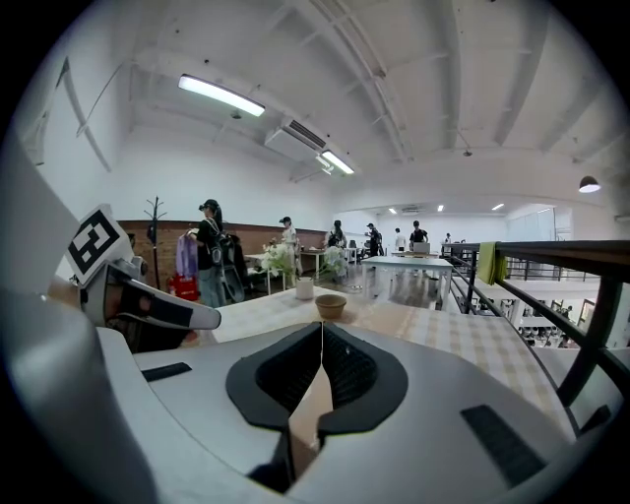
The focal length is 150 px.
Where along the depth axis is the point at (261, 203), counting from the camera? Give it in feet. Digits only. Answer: 9.7
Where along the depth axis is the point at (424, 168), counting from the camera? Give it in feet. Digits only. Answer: 9.3
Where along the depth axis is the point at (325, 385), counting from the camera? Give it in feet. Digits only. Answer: 0.7
